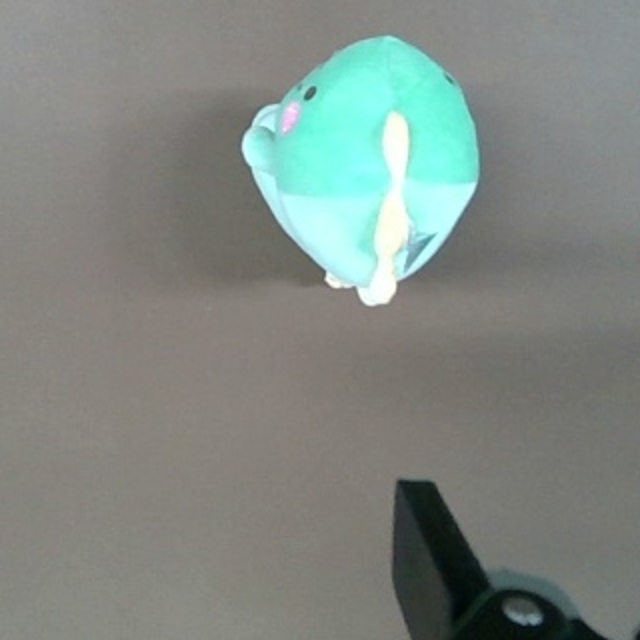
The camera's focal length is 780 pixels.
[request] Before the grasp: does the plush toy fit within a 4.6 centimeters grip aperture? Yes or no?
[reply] no
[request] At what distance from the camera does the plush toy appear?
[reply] 36.0 centimeters
